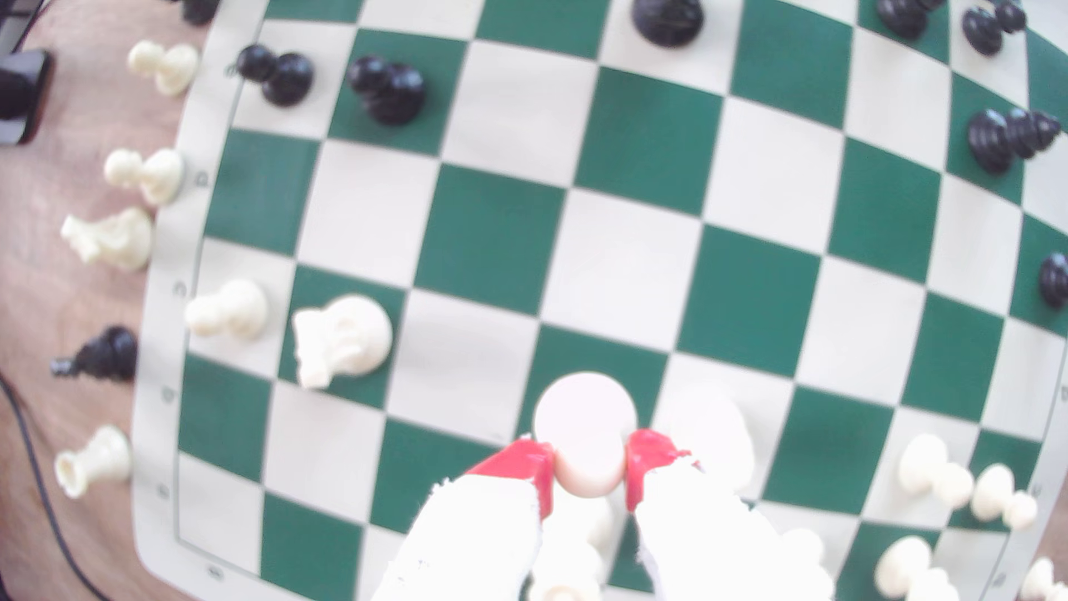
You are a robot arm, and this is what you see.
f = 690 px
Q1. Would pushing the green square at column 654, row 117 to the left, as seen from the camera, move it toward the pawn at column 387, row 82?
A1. yes

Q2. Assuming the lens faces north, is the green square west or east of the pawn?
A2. east

